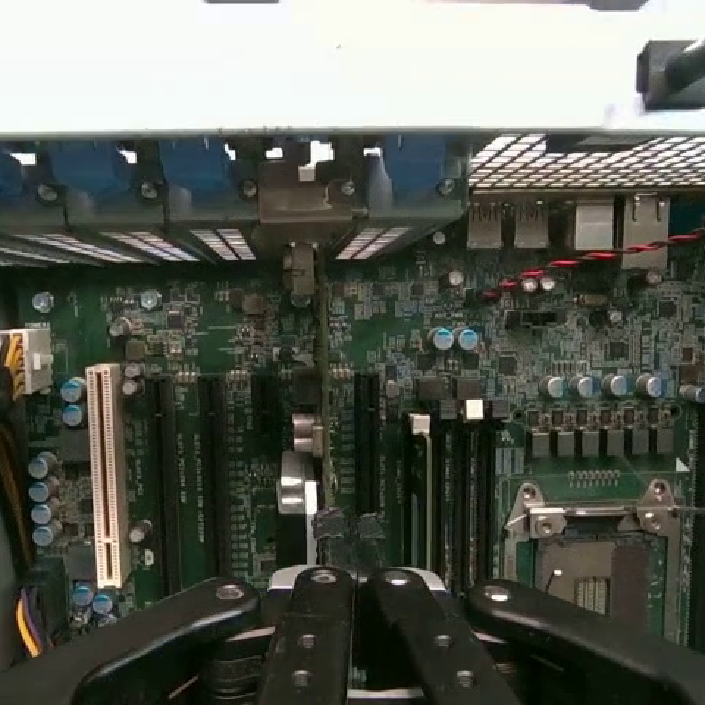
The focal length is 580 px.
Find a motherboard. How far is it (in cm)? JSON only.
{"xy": [232, 422], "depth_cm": 23.1}
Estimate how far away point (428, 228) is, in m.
0.14
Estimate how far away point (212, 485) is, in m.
0.23
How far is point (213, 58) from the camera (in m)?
0.08
